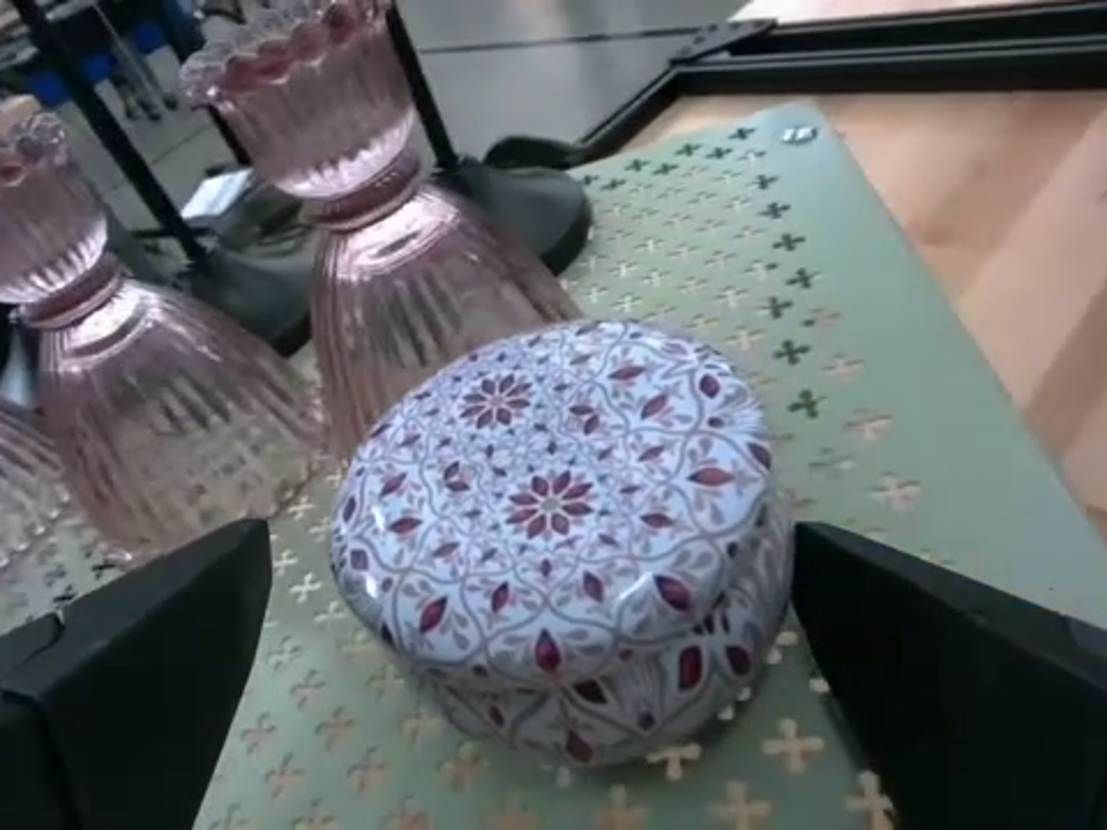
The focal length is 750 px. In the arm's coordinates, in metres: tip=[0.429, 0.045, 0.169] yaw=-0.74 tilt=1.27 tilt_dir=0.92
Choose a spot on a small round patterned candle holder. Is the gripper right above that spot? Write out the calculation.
Small round patterned candle holder: at (556, 536)
Where the gripper would land: (534, 552)
Offset right in the picture: about 0.006 m
Offset up in the picture: about -0.017 m (as if seen from straight overhead; perspective puts the point's pixel above the landing spot)
Picture right, in the arm's axes = (cos(yaw), sin(yaw)) = (cos(-0.74), sin(-0.74)) = (0.738, -0.674)
Picture up, in the arm's axes = (-sin(yaw), cos(yaw)) = (0.674, 0.738)
Move = offset right * picture right + offset up * picture up = 0.006 * (0.738, -0.674) + (-0.017) * (0.674, 0.738) = (-0.007, -0.017) m
Target = tip + move = (0.429, 0.045) + (-0.007, -0.017) = (0.422, 0.028) m
Length of the move = sqrt((-0.007)^2 + (-0.017)^2) = 0.018 m
Lined up (within 0.02 m)? 0.018 < 0.02, so yes
